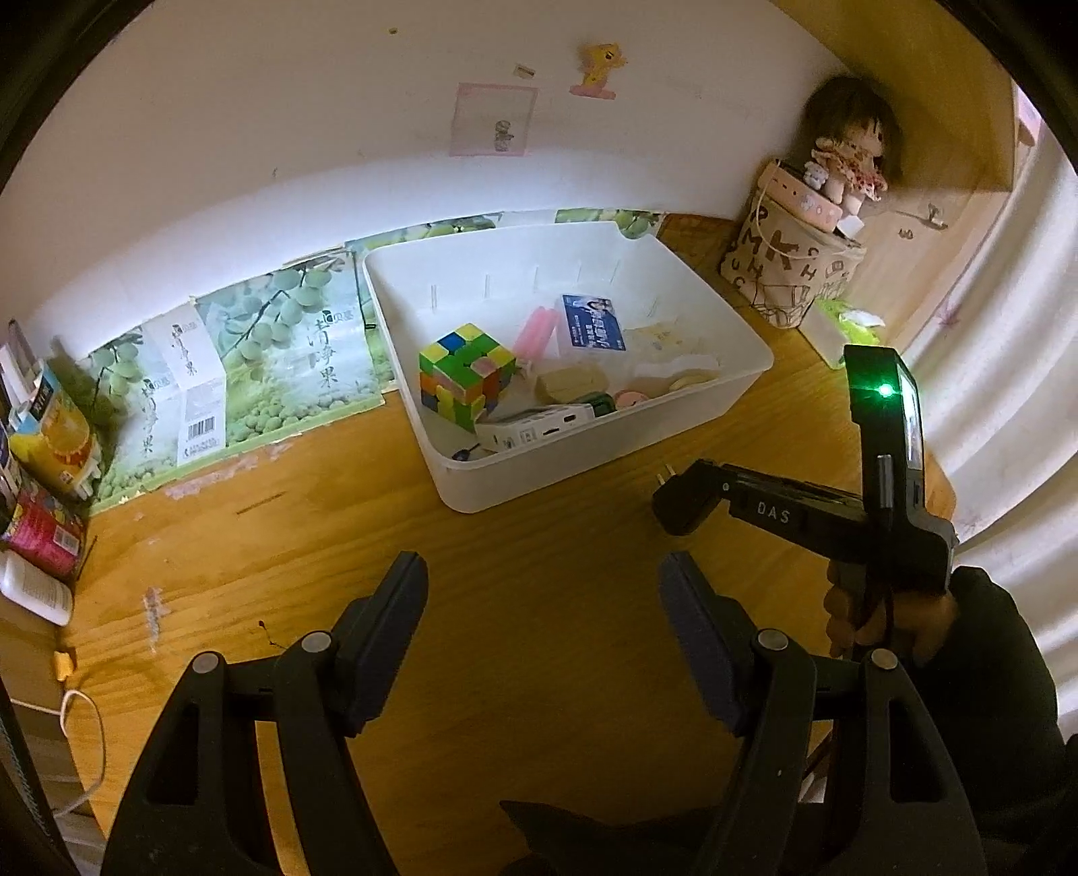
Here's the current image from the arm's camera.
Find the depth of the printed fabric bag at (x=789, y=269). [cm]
45.3 centimetres
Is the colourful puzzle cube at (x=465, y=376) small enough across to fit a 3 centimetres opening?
no
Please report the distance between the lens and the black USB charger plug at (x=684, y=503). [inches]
11.0 inches
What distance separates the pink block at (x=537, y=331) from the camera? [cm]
38.0 centimetres
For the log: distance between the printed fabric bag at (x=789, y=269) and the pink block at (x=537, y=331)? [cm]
37.5 centimetres
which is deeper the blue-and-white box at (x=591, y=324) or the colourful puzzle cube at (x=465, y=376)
the blue-and-white box
